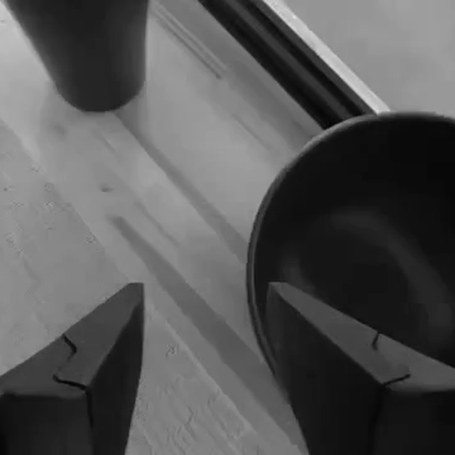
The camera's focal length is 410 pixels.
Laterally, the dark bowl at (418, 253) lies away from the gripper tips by 12.0 cm to the right.
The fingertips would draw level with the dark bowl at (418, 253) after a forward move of 10.2 cm.
